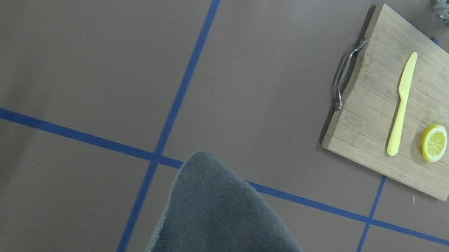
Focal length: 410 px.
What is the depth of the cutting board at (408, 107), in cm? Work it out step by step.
Physical size ≈ 23.7 cm
Endpoints: (383, 174), (434, 43)
Apparent size = sqrt((434 - 383)^2 + (174 - 43)^2) = 141 px
Distance = focal length * physical size / apparent size = 410 * 23.7 / 141 = 68.9 cm
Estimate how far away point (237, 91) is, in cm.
53.1
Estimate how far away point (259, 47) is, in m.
0.54
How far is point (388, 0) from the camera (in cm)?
63.5
